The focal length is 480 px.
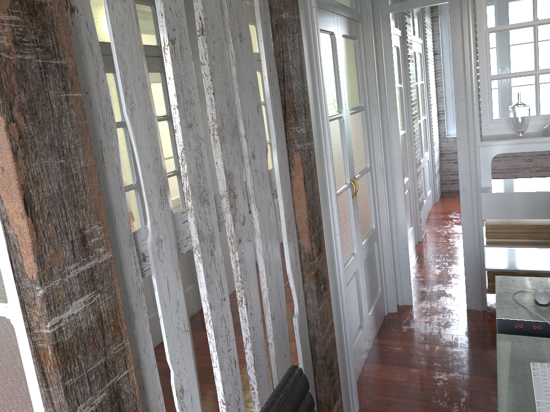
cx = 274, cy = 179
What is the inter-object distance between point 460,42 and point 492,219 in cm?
126

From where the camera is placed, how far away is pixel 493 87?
3.39 meters

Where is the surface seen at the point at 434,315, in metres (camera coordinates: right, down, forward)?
(1.14, 0.97, 3.40)

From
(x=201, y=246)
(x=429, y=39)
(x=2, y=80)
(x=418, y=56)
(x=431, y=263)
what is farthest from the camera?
(x=429, y=39)

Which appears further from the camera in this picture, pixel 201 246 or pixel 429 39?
pixel 429 39

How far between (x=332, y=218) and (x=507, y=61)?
198 cm

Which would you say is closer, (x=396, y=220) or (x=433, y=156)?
(x=396, y=220)

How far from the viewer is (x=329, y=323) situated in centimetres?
222

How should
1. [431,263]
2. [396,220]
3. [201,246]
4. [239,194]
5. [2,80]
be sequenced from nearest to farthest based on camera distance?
[2,80]
[201,246]
[239,194]
[396,220]
[431,263]

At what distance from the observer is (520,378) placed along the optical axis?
1.46 m

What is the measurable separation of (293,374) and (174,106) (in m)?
0.75

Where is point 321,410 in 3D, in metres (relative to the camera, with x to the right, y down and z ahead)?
(0.22, 1.06, 2.19)

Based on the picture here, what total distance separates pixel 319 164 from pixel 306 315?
0.67 meters

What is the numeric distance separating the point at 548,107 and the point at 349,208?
1.66 meters

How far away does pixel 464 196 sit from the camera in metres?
3.28

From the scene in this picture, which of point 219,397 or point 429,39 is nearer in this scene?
point 219,397

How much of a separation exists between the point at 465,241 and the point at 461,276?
791 millimetres

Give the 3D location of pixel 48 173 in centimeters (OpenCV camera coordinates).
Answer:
(-41, -1, 86)

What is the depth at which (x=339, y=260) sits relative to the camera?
2347mm

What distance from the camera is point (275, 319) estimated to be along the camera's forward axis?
179 cm

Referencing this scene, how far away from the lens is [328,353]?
2185mm

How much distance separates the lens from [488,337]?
304 cm

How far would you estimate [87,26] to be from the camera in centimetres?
101
